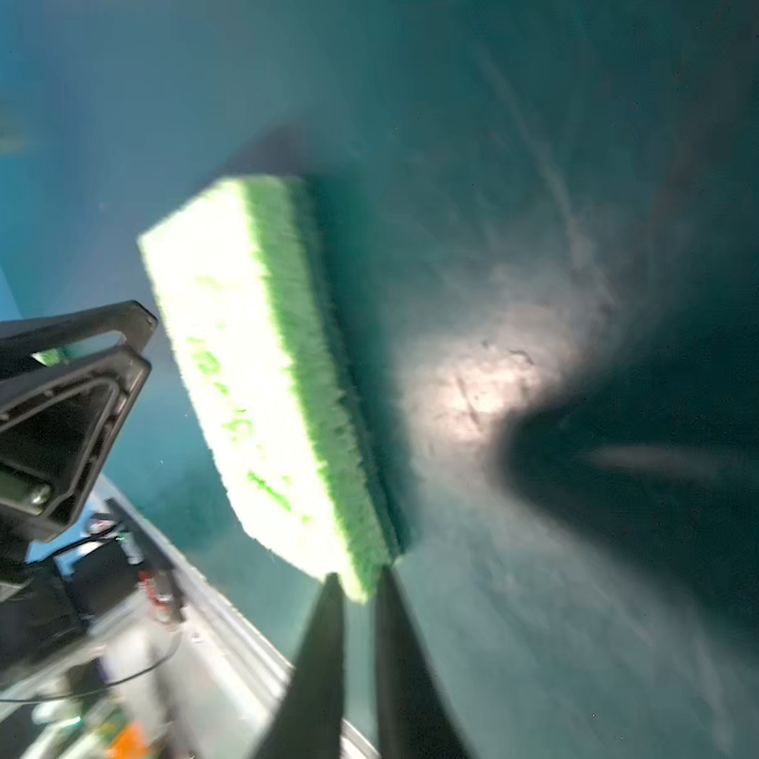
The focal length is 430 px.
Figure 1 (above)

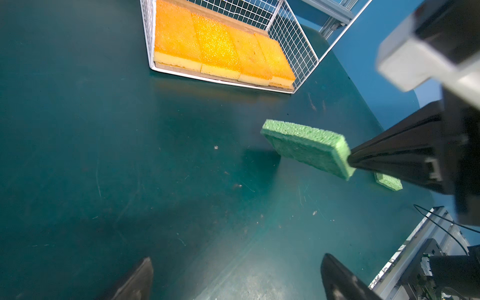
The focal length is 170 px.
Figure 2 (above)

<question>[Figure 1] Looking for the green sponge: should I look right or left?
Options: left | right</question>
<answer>left</answer>
